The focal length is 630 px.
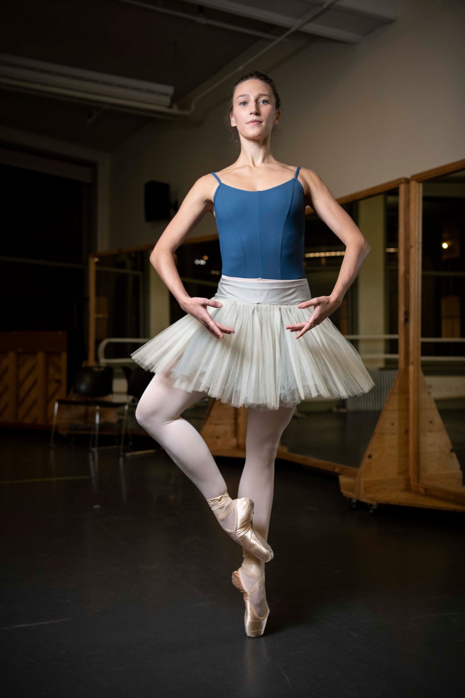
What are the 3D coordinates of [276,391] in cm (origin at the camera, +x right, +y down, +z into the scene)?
(11, 11, 158)

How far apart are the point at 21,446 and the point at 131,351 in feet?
4.64

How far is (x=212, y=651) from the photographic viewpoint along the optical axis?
178cm

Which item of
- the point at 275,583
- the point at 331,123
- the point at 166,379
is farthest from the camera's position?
the point at 331,123

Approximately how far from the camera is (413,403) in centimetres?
355

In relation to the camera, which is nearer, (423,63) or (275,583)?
(275,583)

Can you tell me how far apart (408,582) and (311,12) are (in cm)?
386

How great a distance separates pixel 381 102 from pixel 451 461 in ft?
8.14

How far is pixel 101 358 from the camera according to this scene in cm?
630

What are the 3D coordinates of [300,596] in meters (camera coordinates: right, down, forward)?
(0.24, 0.87, 2.22)

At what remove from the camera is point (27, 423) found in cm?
688

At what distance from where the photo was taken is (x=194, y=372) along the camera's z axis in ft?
5.34

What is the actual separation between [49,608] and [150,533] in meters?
0.94

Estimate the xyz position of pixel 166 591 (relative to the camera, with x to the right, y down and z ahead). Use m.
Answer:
(-0.24, 0.87, 2.25)

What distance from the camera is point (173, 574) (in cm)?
243

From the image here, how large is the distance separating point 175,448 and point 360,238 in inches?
30.2

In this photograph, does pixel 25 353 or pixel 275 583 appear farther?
pixel 25 353

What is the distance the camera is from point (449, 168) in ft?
10.7

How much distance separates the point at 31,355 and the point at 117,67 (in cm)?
313

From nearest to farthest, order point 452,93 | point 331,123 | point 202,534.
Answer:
point 202,534 → point 452,93 → point 331,123

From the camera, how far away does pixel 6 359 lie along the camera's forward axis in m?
7.00

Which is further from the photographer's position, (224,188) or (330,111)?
(330,111)

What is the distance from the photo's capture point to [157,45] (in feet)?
19.2
